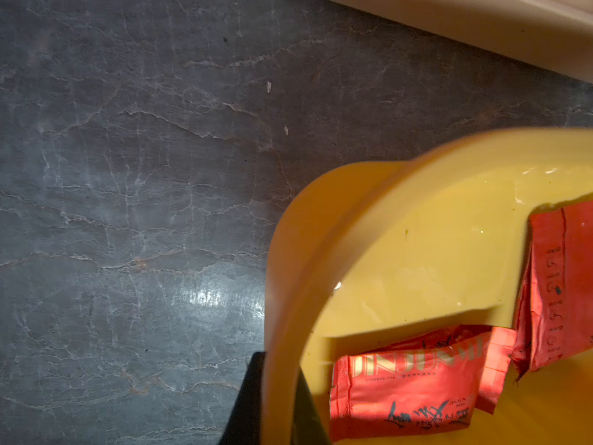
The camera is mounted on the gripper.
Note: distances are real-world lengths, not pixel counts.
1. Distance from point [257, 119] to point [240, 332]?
Roughly 15.3 cm in a straight line.
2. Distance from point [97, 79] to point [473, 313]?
Roughly 27.5 cm in a straight line.
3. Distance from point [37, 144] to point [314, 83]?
Roughly 19.5 cm in a straight line.
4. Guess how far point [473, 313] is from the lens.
15.7 cm from the camera.
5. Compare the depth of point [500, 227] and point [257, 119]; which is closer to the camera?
The closer one is point [500, 227].
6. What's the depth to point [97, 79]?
About 15.4 cm.
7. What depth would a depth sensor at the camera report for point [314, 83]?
Around 17.5 cm.
